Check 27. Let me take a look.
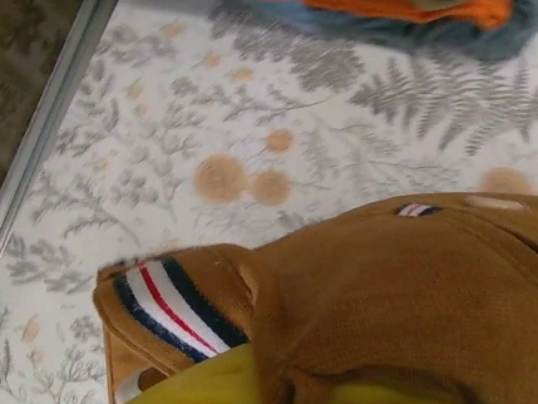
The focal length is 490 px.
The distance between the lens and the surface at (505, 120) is 37 centimetres.
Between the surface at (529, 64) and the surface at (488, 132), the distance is 7 centimetres.
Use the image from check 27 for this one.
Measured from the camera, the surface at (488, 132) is 37 centimetres away.
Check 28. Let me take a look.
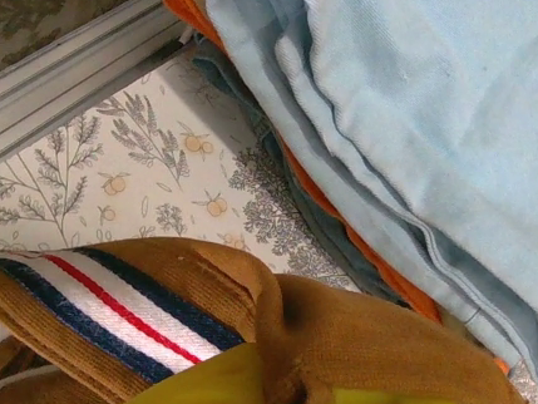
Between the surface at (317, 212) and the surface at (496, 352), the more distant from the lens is the surface at (317, 212).
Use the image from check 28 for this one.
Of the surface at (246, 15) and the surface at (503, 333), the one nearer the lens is the surface at (246, 15).
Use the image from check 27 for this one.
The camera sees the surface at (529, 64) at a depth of 38 centimetres.
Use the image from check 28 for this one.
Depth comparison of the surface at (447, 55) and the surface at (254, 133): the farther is the surface at (254, 133).
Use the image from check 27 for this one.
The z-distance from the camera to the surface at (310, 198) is 37 centimetres.
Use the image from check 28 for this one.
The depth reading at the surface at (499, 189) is 31 centimetres.
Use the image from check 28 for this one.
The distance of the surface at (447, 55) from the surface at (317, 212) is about 13 centimetres.
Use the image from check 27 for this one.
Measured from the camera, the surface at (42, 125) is 45 centimetres away.
